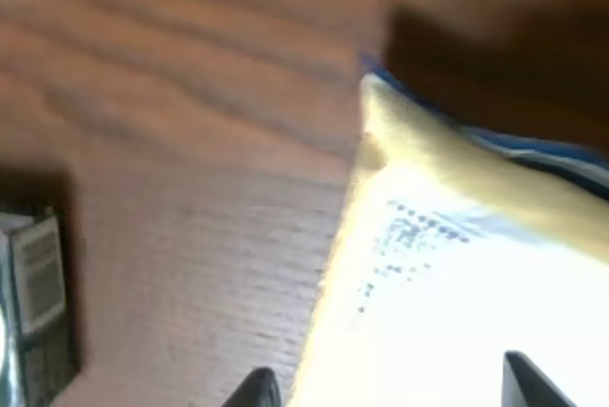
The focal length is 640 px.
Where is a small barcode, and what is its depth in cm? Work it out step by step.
Position in the image: (38, 254)
Edges: (35, 228), (44, 326)
Apparent size = √((44 − 35)² + (326 − 228)²) = 98 px
Real size ≈ 3.0 cm
Distance = focal length × real size ÷ apparent size = 640 × 3.0 ÷ 98 = 19.6 cm
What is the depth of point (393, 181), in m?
0.12
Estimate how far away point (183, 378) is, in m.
0.20
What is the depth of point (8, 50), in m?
0.18
